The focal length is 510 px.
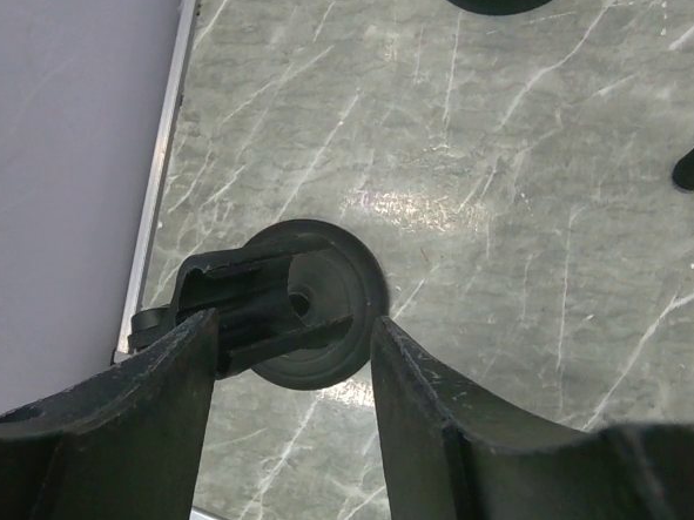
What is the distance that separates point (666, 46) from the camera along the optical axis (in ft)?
1.002

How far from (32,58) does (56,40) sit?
0.022m

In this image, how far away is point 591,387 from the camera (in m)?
0.312

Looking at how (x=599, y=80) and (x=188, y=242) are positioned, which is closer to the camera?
(x=599, y=80)

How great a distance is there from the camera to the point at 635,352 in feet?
1.008

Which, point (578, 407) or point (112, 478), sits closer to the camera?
point (112, 478)

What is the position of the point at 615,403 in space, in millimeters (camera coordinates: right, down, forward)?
(159, 85, 309)

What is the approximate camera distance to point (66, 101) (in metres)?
0.314

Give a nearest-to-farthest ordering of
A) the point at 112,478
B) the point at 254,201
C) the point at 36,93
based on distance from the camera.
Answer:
the point at 112,478
the point at 36,93
the point at 254,201

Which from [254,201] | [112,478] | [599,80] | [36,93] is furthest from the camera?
[254,201]

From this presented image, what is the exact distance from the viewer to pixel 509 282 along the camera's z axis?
1.059 feet

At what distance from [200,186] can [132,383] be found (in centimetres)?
30.1

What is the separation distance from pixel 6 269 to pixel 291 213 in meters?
0.183

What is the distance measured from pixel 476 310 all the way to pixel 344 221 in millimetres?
104

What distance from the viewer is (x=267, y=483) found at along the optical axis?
14.05 inches

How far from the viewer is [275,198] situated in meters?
0.357

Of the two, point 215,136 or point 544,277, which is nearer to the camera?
point 544,277

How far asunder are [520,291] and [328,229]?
0.128m

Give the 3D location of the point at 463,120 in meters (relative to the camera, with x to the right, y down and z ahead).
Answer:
(0.074, -0.089, 0.330)

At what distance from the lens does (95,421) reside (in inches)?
2.73

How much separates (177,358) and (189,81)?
0.321 meters

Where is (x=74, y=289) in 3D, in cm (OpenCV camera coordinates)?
(-19.8, 2.1, 35.4)

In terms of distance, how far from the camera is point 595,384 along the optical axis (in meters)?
0.312
